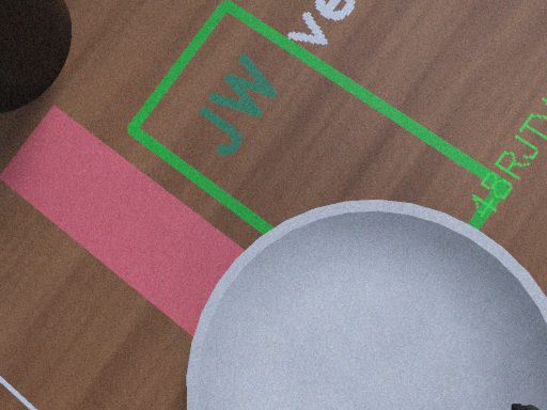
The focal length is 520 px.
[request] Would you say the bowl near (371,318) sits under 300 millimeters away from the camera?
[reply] yep
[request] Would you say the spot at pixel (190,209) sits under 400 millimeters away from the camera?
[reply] yep
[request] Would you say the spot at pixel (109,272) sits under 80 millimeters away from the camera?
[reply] nope
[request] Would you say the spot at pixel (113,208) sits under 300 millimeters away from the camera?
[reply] yep
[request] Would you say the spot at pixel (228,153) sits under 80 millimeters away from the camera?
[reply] nope
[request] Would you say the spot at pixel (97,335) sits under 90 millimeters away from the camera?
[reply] nope
